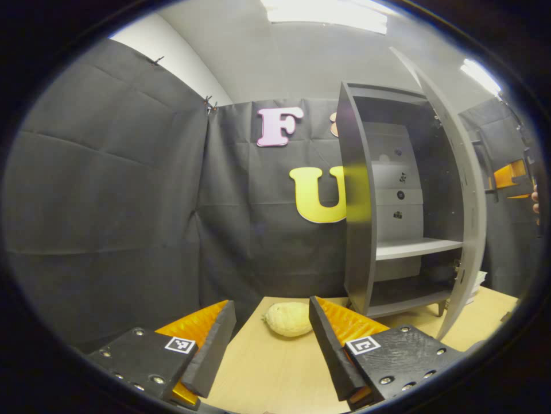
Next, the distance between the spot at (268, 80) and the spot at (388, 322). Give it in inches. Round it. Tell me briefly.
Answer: Roughly 114 inches.
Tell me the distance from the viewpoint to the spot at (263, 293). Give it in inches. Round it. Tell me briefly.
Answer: Estimated at 36 inches.
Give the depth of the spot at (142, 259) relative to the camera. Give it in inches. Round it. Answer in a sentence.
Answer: It's roughly 23 inches from the lens.
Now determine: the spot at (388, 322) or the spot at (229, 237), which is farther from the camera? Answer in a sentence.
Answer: The spot at (229, 237) is further away.
